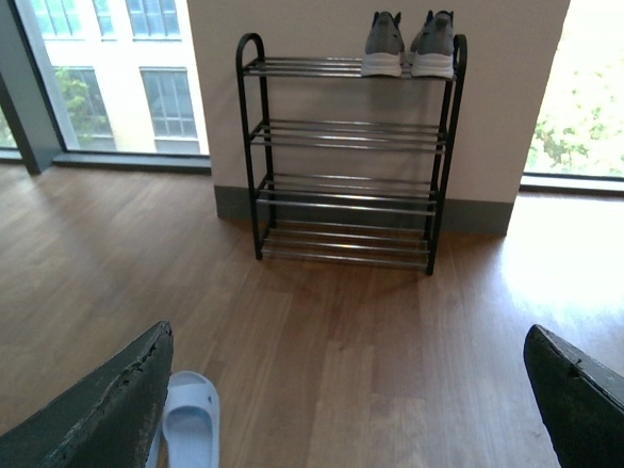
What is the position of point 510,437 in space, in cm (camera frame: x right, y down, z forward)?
(31.8, 32.6, 66.7)

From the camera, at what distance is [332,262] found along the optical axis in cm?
106.5

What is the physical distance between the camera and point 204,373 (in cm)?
77.5

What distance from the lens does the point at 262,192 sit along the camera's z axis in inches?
44.69

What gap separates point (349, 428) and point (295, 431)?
0.088m

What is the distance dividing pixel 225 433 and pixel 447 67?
776 millimetres

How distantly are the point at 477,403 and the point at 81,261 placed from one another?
954 millimetres

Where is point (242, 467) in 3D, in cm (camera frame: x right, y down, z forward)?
(-10.6, 35.4, 63.4)

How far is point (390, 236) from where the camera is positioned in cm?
118.5

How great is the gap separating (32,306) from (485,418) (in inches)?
37.00

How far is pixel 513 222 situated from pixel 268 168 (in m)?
0.741

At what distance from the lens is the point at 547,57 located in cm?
97.3

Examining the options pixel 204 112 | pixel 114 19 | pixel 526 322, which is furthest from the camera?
pixel 114 19

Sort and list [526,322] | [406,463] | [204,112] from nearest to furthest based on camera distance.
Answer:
[406,463]
[526,322]
[204,112]

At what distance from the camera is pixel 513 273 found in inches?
40.95

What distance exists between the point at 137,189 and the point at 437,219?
97.7cm

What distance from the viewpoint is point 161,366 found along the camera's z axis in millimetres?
90

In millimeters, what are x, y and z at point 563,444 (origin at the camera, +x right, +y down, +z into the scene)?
(49, 41, 82)

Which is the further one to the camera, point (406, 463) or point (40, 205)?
point (40, 205)

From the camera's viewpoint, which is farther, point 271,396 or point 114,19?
point 114,19

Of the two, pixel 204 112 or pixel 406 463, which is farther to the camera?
pixel 204 112

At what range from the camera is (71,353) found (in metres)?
0.819

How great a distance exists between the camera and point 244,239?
116.1 cm
